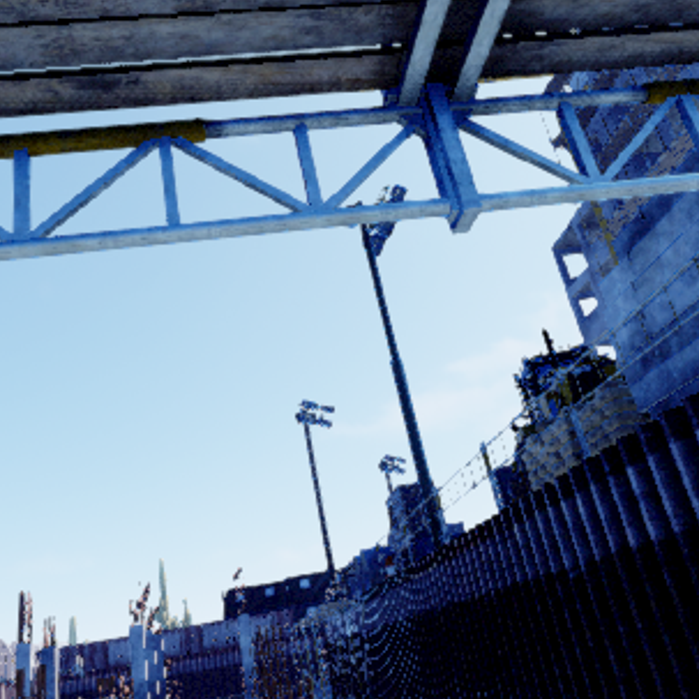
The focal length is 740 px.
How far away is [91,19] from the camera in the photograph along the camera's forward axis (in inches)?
84.2

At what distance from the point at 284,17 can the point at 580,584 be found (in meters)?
10.5

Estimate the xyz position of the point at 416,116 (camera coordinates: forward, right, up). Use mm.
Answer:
(2714, 235, 868)

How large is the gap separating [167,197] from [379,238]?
22251 millimetres

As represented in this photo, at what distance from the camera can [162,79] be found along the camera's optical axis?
2.40 metres

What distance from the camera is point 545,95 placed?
9.28ft

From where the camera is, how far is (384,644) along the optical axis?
2519 centimetres

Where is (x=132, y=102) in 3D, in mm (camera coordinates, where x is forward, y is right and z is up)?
(2467, -761, 864)

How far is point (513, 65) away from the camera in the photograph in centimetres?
271

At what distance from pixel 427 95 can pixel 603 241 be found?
170 ft

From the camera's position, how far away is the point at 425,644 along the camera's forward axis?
2010 cm

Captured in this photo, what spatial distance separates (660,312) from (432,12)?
8010 mm

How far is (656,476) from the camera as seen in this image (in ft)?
29.1

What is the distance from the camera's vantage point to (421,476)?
69.0ft

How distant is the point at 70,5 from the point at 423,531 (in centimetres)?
2302

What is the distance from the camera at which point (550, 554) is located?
11.9m

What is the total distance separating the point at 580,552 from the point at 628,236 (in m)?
4.56

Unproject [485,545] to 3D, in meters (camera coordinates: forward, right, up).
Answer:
(14.75, 2.54, -3.73)
